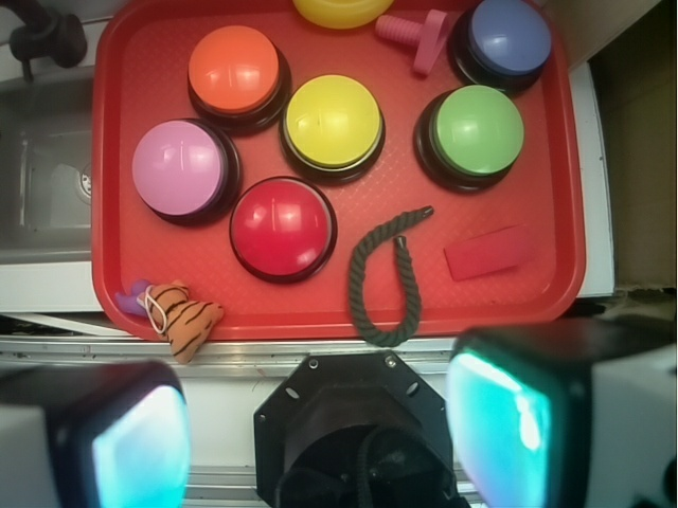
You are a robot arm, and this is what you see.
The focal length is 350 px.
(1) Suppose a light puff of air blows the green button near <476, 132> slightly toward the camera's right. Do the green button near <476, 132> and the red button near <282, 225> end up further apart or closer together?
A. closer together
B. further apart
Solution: B.
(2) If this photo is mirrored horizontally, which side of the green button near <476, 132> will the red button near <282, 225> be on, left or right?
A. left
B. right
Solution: B.
